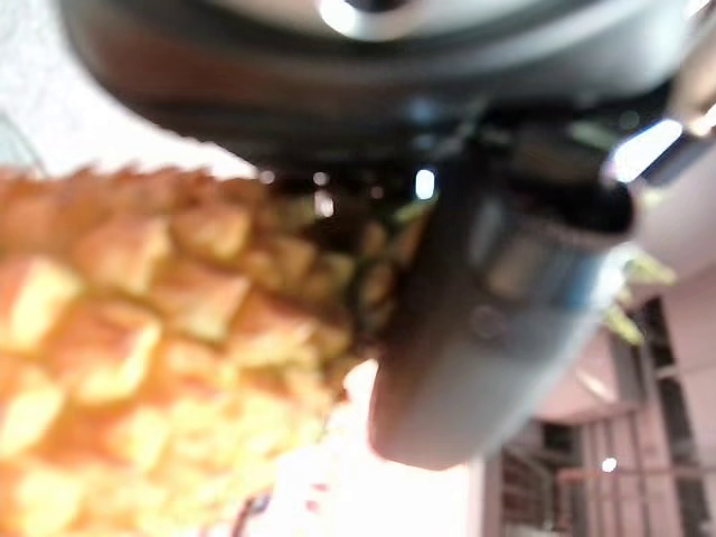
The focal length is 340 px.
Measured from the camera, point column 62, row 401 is 6.2 cm away.
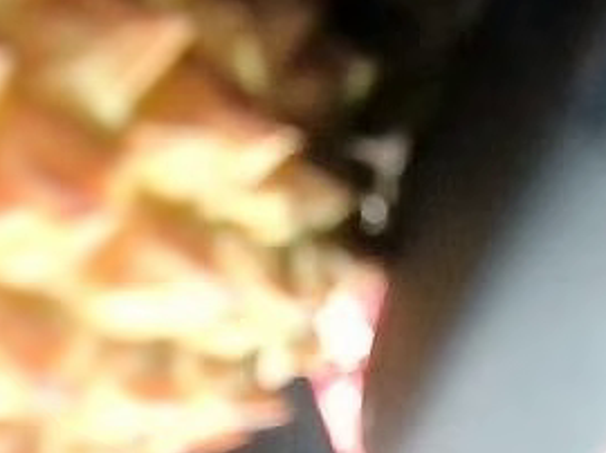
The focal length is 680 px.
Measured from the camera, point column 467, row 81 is 6.7 cm away.
